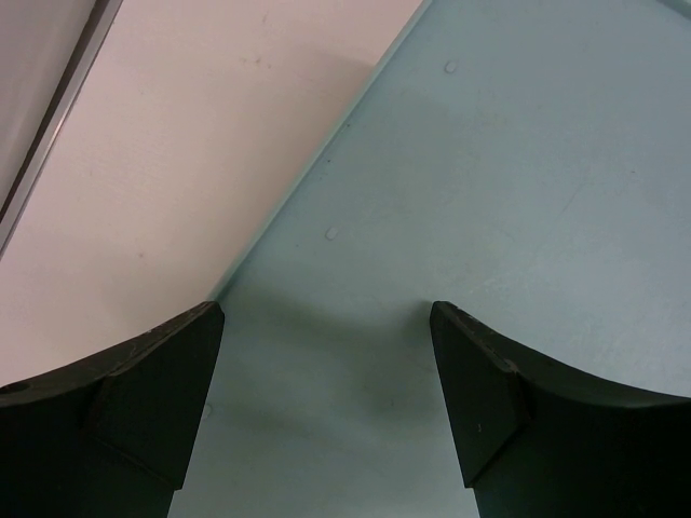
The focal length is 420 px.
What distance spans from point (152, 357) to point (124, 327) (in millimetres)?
253

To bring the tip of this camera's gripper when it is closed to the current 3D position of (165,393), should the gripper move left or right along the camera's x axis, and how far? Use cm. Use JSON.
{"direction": "left", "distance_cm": 3.9}

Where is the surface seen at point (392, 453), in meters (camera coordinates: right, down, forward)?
(0.016, 0.069, 0.154)

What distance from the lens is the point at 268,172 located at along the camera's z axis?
0.324 m

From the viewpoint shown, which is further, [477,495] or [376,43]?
[376,43]

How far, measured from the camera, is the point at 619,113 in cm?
16.3

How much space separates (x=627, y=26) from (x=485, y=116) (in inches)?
2.73

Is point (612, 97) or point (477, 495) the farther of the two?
point (612, 97)

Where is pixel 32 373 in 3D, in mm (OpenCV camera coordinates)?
(-237, 82, 314)

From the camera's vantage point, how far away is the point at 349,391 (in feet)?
0.503

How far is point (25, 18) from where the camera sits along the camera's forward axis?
342 mm

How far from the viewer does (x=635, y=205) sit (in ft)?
0.527

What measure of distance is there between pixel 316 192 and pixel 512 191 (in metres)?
0.074

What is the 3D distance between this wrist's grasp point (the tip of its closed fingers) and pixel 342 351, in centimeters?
1.6

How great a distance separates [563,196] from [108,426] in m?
0.161

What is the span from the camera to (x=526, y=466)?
7.5 cm

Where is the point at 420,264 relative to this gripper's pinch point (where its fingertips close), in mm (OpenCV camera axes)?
(32, -16, 6)

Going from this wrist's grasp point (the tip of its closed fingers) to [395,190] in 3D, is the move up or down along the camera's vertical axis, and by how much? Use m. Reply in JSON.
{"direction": "up", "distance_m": 0.044}

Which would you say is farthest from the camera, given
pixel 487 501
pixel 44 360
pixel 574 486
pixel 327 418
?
pixel 44 360

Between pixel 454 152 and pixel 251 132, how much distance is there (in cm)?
21.3

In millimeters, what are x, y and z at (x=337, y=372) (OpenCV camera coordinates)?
(-4, 39, 153)

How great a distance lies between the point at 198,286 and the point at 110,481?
0.249 metres

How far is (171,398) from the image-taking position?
106 mm

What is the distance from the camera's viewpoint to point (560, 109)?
0.531ft

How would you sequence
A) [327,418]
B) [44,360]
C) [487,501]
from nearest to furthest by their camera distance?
1. [487,501]
2. [327,418]
3. [44,360]

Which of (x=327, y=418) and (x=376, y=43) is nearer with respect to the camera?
(x=327, y=418)

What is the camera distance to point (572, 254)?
0.522 feet
